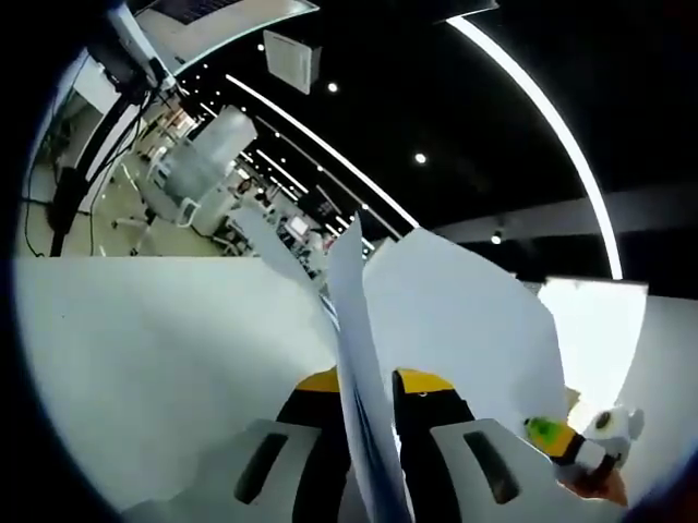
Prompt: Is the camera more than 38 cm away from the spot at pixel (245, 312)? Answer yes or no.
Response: No.

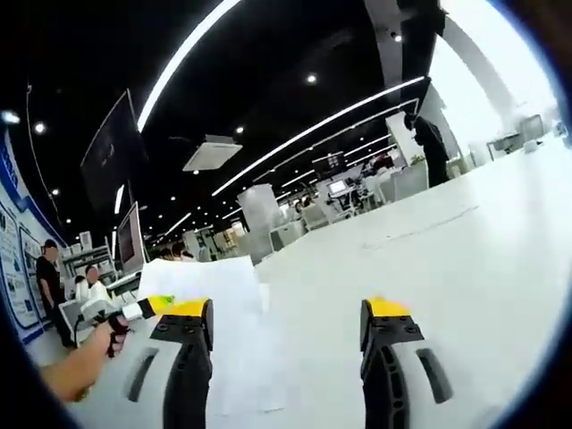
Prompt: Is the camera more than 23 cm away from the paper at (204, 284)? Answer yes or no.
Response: Yes.

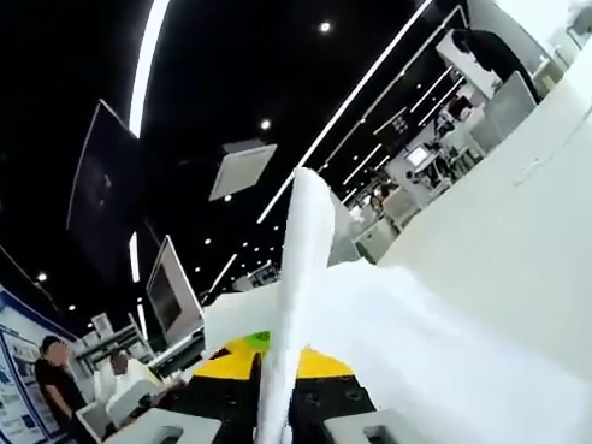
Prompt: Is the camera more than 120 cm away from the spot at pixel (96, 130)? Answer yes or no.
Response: No.

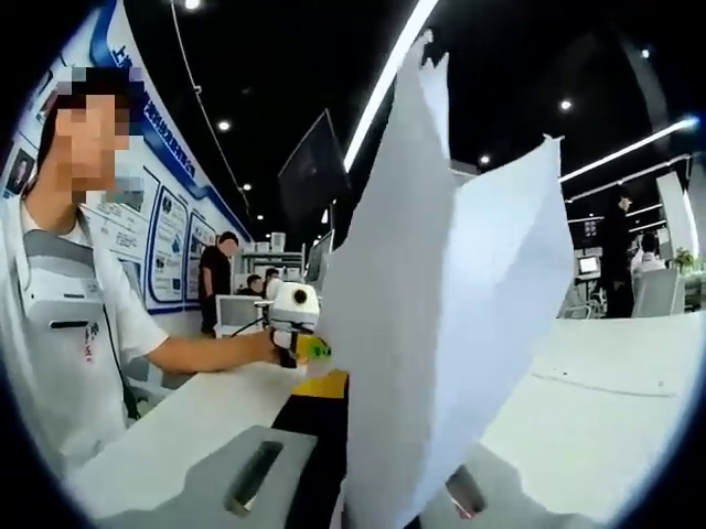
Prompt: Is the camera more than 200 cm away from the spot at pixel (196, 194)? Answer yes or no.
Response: Yes.

